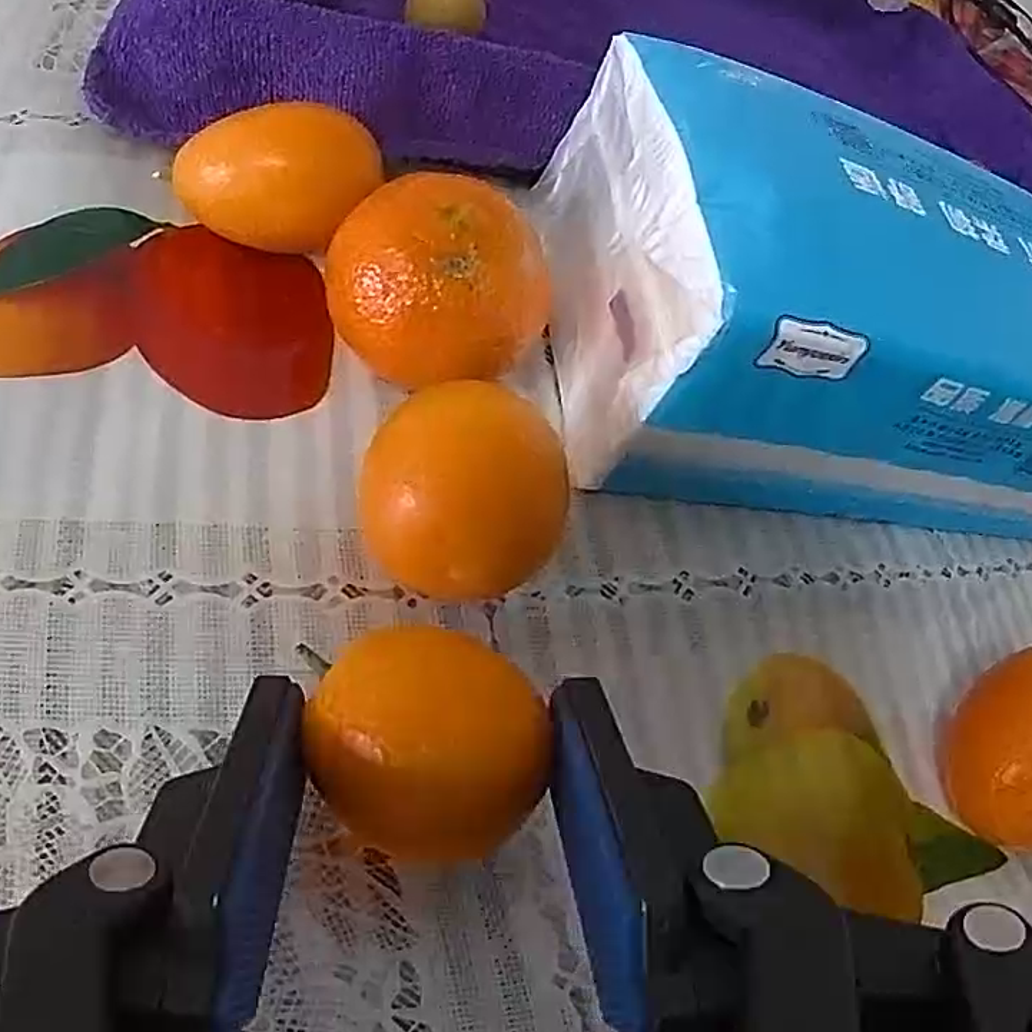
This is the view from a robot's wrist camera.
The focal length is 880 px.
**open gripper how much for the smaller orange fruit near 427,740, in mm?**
Maybe 31 mm.

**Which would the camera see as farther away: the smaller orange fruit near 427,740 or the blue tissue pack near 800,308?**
That would be the blue tissue pack.

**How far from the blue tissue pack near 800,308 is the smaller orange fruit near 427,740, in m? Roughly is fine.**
Just about 0.08 m.

